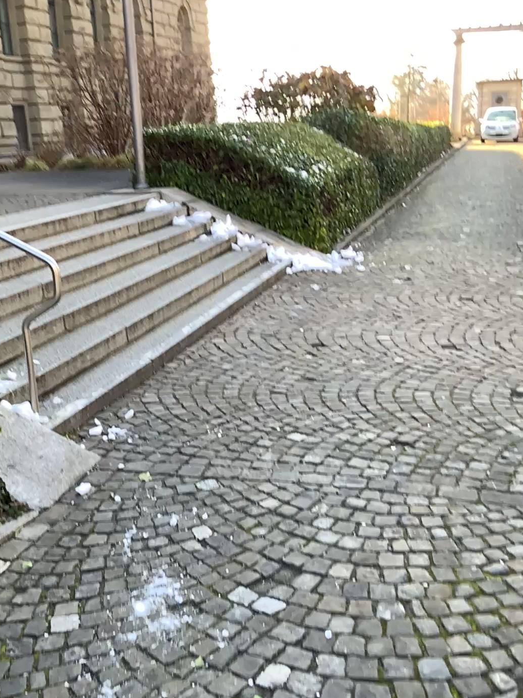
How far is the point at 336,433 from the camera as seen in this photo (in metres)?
4.41

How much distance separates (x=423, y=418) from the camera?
4596mm

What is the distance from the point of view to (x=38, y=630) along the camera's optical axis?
271 cm

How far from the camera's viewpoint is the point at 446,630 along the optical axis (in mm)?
2632

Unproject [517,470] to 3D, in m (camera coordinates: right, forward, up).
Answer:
(1.24, 3.88, -0.59)

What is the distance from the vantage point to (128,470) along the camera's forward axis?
4.03 meters

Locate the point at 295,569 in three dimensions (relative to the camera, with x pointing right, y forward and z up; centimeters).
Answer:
(13, 304, -85)

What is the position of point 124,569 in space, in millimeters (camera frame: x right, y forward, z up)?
(-536, 3084, -865)

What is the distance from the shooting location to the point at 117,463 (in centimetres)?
412

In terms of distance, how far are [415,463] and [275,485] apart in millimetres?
740

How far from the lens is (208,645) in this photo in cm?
258

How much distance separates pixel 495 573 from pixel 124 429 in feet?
7.56

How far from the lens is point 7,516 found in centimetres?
350

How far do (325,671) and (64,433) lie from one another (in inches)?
97.0

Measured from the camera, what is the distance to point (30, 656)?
2564 millimetres
